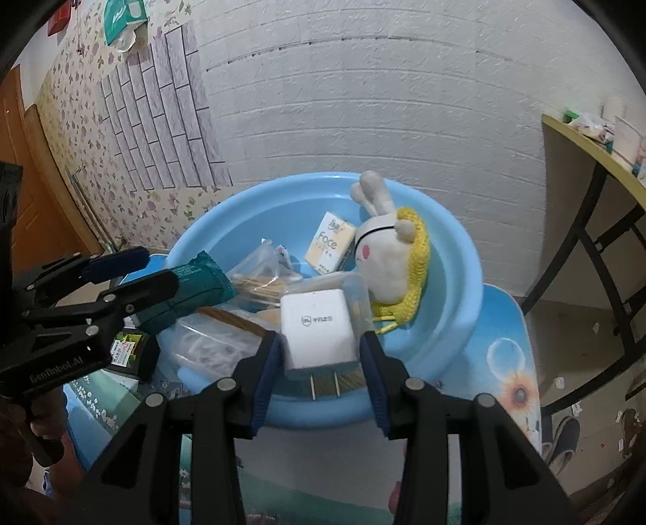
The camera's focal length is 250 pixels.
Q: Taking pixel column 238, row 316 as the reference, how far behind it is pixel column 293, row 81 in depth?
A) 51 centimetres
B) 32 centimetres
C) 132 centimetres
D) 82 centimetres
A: B)
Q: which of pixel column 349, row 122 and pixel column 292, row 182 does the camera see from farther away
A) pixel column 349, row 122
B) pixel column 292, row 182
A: A)
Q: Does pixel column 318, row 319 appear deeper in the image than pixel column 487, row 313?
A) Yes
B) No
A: B)
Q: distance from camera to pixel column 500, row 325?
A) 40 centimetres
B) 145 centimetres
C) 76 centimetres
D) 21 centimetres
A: D)
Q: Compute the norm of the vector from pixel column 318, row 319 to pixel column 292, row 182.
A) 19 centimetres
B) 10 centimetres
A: A)
